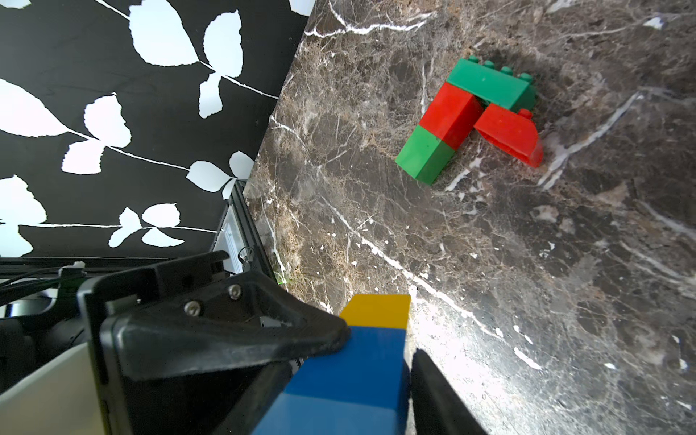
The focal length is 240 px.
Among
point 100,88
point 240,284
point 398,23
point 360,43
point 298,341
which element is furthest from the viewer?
point 100,88

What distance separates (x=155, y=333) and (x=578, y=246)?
244mm

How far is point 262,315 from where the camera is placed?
12.4cm

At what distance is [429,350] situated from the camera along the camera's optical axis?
23.7cm

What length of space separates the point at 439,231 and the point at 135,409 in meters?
0.23

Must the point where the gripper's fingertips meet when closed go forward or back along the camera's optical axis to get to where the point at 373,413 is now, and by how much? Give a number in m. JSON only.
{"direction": "back", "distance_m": 0.035}

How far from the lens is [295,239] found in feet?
1.38

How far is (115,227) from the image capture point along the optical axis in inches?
22.64

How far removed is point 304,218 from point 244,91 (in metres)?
0.33

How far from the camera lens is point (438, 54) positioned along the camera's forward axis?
0.26 metres

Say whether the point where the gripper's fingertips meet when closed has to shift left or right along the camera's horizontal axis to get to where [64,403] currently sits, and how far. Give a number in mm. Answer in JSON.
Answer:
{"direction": "left", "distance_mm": 103}

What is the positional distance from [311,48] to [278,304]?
460 mm

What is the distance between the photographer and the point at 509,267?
0.643ft

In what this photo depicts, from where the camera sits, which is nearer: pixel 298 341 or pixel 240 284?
pixel 298 341

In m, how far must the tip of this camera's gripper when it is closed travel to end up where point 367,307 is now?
0.03

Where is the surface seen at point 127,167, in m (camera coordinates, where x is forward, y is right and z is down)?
(0.513, -0.457, -0.111)

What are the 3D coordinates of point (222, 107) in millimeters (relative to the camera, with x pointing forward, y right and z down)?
(530, -266, -235)

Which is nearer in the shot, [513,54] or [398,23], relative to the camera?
[513,54]

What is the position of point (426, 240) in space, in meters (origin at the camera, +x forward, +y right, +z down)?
(0.249, 0.084, 0.016)

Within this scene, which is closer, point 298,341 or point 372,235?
point 298,341

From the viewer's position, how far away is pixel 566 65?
0.596ft

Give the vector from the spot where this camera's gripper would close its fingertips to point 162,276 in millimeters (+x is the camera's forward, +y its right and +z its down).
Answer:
(16, -84, -28)

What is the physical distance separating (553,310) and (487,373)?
0.07m

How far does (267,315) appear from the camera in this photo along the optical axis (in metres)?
0.12

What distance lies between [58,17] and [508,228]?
642 millimetres

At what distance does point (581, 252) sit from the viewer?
16.8 centimetres

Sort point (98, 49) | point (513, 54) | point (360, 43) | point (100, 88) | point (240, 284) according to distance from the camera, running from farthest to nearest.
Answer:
point (100, 88) > point (98, 49) > point (360, 43) > point (513, 54) > point (240, 284)
